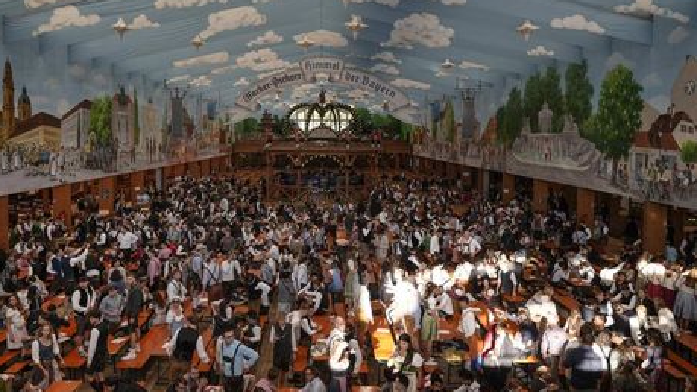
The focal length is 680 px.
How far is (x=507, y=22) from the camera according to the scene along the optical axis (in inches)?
666

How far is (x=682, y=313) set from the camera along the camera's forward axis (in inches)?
427

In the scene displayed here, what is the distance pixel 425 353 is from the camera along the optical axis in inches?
362

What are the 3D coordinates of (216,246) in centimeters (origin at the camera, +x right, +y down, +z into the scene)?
(-298, 114, 1514)

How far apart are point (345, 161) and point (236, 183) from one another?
5734 millimetres

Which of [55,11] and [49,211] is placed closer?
[55,11]

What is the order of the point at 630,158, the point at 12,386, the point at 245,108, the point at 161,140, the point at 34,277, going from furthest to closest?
the point at 245,108 → the point at 161,140 → the point at 630,158 → the point at 34,277 → the point at 12,386

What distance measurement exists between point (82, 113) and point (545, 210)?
602 inches

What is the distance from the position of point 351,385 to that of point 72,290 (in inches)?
201

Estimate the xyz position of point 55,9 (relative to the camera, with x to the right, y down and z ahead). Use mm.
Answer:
(-6226, -3951, 13979)

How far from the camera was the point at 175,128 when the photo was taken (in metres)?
28.7

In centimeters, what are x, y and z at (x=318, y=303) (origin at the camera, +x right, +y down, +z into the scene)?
(-48, 167, 1064)

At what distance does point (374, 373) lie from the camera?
392 inches

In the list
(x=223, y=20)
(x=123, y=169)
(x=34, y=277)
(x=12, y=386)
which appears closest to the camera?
(x=12, y=386)

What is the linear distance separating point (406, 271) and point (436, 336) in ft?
10.8

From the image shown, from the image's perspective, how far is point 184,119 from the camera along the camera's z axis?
2966 centimetres

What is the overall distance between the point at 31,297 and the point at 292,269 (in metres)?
4.50

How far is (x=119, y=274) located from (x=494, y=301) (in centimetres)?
595

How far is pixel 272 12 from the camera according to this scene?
19.6 m

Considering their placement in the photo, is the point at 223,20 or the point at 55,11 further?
the point at 223,20

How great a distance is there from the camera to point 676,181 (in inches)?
546

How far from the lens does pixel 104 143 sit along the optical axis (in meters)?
20.0

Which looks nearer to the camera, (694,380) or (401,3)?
(694,380)
